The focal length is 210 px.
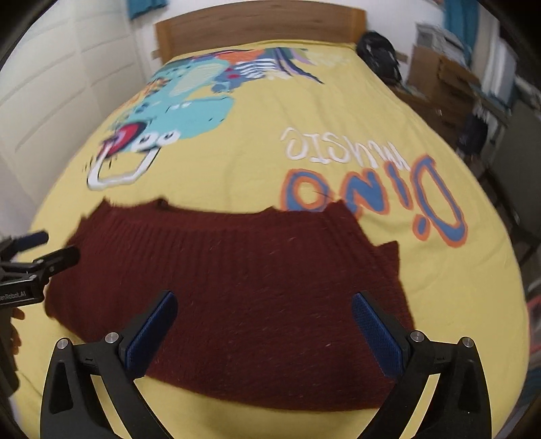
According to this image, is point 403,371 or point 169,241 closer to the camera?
point 403,371

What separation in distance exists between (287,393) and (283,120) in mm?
514

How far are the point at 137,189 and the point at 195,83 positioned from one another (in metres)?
0.721

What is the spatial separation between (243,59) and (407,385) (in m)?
1.311

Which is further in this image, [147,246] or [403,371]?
[147,246]

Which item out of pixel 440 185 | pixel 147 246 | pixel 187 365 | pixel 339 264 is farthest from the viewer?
pixel 440 185

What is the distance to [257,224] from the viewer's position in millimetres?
269

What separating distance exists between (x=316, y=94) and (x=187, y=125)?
16.73 inches

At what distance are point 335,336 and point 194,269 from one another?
17.4 cm

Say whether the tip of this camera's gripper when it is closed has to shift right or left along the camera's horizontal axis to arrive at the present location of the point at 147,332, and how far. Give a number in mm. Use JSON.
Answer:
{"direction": "left", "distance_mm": 53}

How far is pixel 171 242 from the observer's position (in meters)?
0.258

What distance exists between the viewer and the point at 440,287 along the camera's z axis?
207mm

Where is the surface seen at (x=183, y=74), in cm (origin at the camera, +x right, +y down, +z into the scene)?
(-45.8, -86.4, 84.1)

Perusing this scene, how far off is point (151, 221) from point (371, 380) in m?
0.345

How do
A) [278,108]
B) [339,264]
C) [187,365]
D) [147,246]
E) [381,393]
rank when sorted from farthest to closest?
[278,108], [147,246], [339,264], [187,365], [381,393]

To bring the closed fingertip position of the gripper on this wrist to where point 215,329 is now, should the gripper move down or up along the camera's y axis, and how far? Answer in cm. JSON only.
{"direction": "down", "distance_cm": 6.5}

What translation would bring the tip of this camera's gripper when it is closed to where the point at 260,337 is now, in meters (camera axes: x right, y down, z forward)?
(-0.008, 0.069, 0.062)

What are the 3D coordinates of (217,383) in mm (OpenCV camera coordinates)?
(-50, 153, 168)

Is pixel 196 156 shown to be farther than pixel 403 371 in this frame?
Yes

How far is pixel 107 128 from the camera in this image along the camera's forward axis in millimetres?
607

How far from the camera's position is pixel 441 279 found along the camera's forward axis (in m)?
0.213

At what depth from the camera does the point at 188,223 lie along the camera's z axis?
0.911 feet

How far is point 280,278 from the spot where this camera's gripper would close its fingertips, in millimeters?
99

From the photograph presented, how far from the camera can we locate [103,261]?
0.792 ft

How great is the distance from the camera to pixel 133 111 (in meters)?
0.651

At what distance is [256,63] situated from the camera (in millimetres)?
826

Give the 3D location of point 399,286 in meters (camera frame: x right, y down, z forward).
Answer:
(0.144, 0.059, 0.190)
